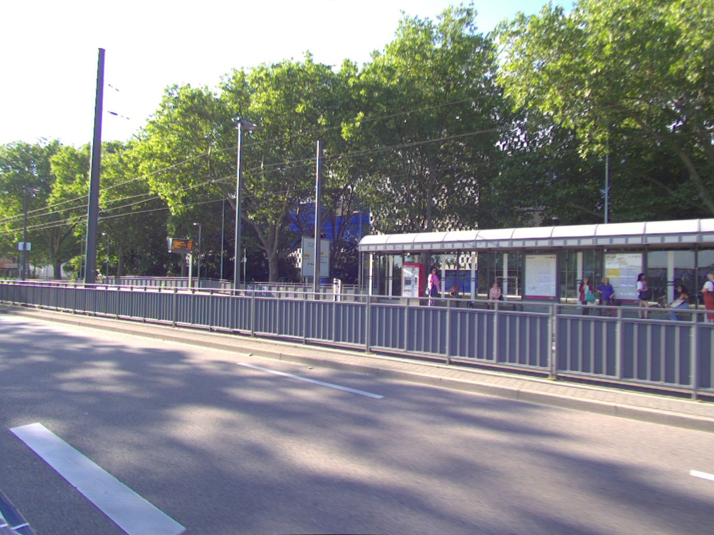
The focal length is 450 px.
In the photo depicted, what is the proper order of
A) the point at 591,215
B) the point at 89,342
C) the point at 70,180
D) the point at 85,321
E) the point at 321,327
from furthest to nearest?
the point at 70,180
the point at 591,215
the point at 85,321
the point at 89,342
the point at 321,327

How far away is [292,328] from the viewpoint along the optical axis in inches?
326

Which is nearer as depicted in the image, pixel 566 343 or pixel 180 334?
pixel 566 343

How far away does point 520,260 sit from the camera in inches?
721

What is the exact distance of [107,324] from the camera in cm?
1191

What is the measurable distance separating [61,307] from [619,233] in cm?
1861

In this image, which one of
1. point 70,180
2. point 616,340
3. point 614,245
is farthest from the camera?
point 70,180

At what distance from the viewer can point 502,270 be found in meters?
18.7

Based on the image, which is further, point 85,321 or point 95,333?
point 85,321

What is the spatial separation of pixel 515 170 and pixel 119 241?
170 feet

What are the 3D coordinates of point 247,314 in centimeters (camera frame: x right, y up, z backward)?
(-226, -95, -909)

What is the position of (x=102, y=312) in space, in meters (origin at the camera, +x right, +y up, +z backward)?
(-7.43, -1.28, -12.68)

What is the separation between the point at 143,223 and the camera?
51.6 meters

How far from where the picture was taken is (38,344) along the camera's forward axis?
9.24 metres

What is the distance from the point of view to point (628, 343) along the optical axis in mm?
5324

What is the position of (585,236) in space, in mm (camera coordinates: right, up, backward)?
(7765, 1025, -15503)

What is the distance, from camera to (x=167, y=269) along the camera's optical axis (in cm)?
6783

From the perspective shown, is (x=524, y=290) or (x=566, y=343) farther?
(x=524, y=290)

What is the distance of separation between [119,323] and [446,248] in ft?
40.2

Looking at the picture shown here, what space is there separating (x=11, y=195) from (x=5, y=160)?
638 cm

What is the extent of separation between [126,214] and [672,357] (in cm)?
5259

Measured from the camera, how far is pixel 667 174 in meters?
33.1

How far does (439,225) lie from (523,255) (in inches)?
1288
